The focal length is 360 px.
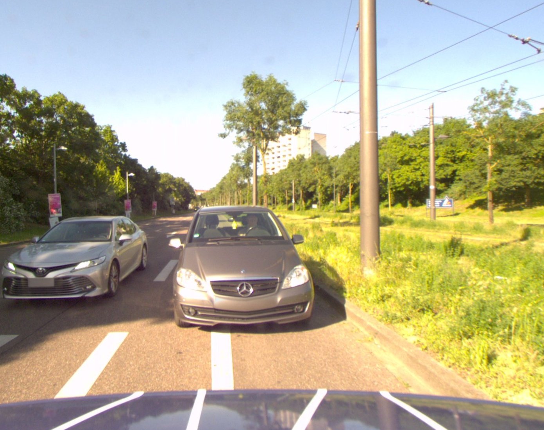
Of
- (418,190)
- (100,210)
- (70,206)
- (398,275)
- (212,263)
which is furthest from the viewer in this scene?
(418,190)

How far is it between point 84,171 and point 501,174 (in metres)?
37.4

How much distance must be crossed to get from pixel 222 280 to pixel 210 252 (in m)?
0.69

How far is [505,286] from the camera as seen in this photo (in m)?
6.52

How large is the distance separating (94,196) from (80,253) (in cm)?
3565

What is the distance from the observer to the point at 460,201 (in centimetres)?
4937

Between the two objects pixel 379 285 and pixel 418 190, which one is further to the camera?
pixel 418 190

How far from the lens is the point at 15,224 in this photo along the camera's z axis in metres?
19.7

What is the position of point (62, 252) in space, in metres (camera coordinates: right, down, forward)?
(-3.90, 0.70, 5.91)

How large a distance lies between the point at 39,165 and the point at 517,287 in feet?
104

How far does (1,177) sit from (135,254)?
2265cm

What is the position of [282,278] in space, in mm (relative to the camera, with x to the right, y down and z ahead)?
(61, 769, 4460)

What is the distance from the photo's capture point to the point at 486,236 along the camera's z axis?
59.1 feet

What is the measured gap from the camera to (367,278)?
667cm

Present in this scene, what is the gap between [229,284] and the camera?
13.8 ft

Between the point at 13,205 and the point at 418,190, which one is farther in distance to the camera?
the point at 418,190

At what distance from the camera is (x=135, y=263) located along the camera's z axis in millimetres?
7922

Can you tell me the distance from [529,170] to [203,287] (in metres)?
42.2

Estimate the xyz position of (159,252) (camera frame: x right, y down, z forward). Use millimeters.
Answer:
(-4527, 1466, 13294)

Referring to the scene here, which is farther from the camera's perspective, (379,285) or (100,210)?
(100,210)

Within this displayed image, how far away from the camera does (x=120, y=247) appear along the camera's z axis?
6603 mm

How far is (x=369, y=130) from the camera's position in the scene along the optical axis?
6.64 m

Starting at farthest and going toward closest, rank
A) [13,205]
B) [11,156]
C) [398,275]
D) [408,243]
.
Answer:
[11,156] > [13,205] > [408,243] > [398,275]
